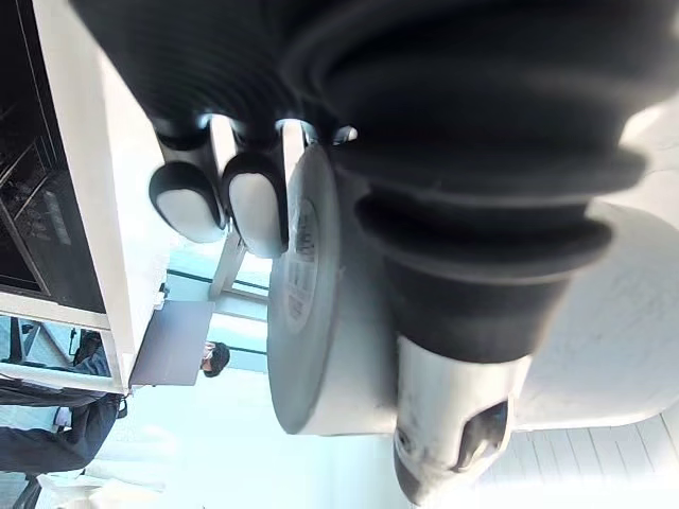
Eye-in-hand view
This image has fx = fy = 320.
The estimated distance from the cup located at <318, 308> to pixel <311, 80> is 5.6 cm.
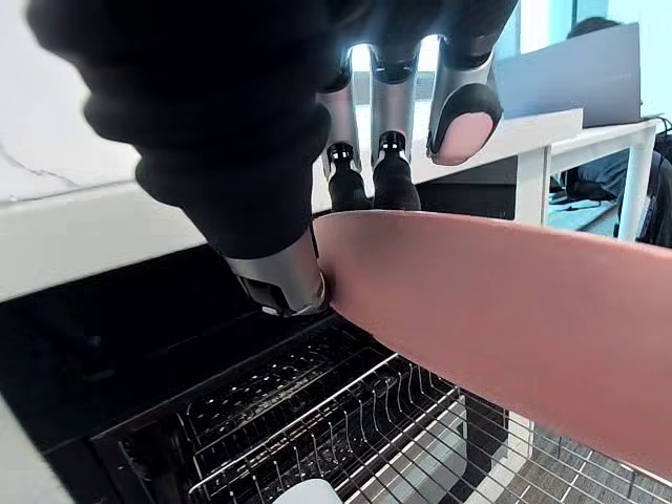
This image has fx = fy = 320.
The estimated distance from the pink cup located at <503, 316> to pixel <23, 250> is 15.9 cm.
